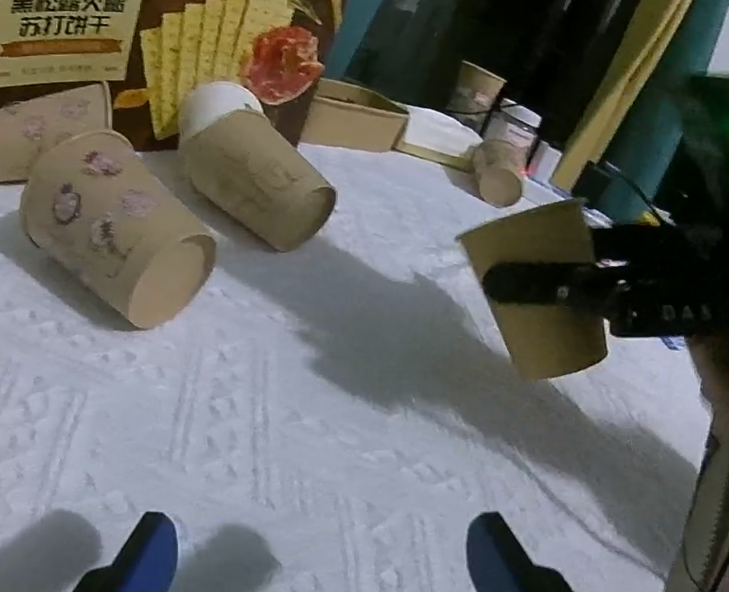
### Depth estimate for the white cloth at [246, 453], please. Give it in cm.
The distance between the lens and the white cloth at [246, 453] is 18.1 centimeters.

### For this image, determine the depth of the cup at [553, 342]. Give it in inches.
The camera sees the cup at [553, 342] at a depth of 9.0 inches.

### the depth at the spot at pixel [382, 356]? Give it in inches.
The distance from the camera to the spot at pixel [382, 356] is 10.5 inches.

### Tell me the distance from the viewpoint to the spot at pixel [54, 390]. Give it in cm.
Looking through the camera, the spot at pixel [54, 390] is about 16.6 centimeters away.

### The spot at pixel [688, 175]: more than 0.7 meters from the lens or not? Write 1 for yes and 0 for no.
1

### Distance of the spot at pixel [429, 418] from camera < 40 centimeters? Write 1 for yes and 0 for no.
1

